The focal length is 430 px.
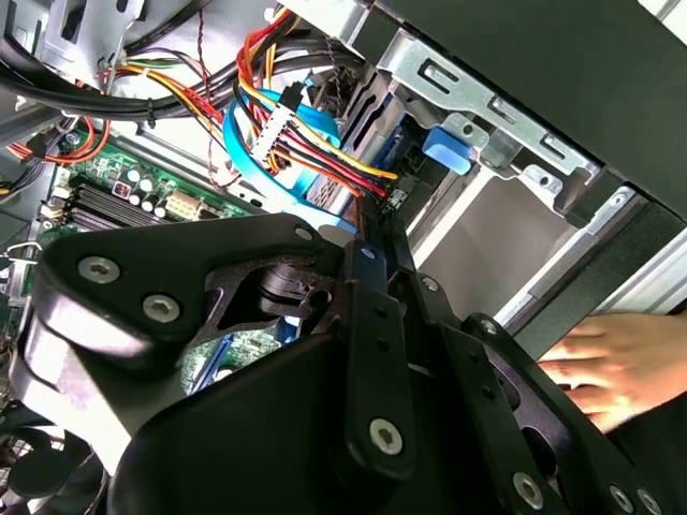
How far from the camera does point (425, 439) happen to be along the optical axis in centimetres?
7.7

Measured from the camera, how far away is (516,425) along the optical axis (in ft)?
0.261

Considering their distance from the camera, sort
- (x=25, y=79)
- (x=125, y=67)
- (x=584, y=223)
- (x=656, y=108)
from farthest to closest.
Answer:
1. (x=125, y=67)
2. (x=25, y=79)
3. (x=584, y=223)
4. (x=656, y=108)

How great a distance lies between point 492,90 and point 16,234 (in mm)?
334

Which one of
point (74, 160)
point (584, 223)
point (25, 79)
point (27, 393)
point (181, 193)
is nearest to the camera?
point (27, 393)

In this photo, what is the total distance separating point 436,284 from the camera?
0.129 meters

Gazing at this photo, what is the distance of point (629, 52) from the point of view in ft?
0.386

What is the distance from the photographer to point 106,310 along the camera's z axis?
0.217ft

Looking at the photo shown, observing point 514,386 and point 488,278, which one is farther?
point 488,278

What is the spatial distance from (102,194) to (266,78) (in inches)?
6.28

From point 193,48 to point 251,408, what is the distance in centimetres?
26.1

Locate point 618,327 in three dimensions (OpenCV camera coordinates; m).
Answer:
(0.251, 0.065, 0.381)

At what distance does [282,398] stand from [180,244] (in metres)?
0.039

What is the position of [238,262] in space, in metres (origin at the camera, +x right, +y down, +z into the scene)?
(-0.023, 0.001, 0.093)

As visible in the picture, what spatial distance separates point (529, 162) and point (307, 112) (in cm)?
9.5

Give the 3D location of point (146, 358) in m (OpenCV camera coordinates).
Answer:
(-0.032, 0.017, 0.068)

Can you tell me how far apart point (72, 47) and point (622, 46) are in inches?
9.40

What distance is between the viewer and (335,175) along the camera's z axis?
0.154 m

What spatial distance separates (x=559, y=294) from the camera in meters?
0.161

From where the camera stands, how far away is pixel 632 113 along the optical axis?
127 mm

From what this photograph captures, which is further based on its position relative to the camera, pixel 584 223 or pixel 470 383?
pixel 584 223

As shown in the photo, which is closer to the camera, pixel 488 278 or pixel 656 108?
pixel 656 108

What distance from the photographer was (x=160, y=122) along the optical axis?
0.285m
